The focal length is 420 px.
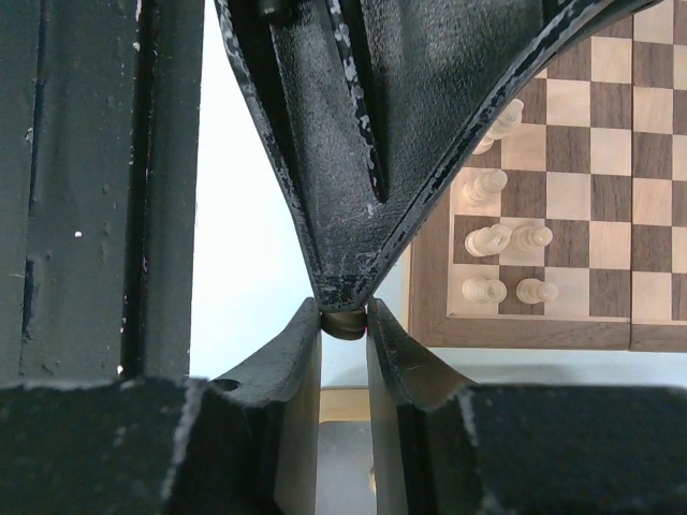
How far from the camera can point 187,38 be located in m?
0.280

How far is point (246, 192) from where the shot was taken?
27.6 cm

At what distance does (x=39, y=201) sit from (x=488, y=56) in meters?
0.287

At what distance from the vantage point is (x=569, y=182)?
0.267 metres

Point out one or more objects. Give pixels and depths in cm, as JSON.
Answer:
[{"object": "board", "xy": [427, 300], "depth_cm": 25.8}]

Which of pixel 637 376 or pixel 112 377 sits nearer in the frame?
pixel 112 377

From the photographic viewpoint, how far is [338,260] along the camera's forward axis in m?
0.110

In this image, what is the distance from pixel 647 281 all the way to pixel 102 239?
1.151 feet

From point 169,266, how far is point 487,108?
0.243m

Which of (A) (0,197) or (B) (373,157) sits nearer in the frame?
(B) (373,157)

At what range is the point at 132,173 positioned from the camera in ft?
0.887

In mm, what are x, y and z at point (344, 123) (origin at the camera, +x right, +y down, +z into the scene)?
(-1, -31, 96)

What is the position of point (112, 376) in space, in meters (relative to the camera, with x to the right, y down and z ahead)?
(-0.149, 0.073, 0.262)

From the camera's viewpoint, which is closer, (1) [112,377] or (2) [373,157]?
(2) [373,157]

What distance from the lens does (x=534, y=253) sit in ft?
0.863

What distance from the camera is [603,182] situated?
0.268 metres

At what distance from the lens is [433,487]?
4.4 centimetres
